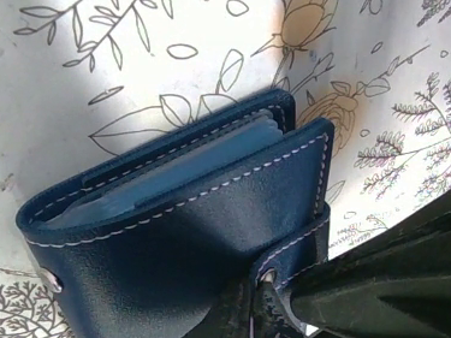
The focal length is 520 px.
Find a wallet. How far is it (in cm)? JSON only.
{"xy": [199, 212], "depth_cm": 12.0}
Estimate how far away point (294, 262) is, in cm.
15.7
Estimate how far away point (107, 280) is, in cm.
11.6
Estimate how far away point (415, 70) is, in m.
0.166
